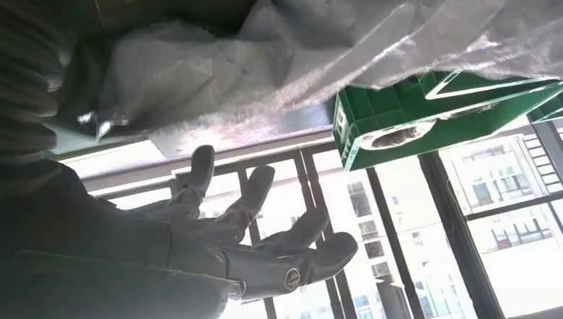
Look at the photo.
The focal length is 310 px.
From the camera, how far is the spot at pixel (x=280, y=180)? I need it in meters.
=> The spot at pixel (x=280, y=180) sits about 2.73 m away.
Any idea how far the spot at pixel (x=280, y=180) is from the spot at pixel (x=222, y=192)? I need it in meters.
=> Close to 0.51 m.
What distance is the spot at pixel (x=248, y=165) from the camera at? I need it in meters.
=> It's 2.69 m away.
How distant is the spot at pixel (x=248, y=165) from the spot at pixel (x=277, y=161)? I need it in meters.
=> Best guess: 0.27 m.
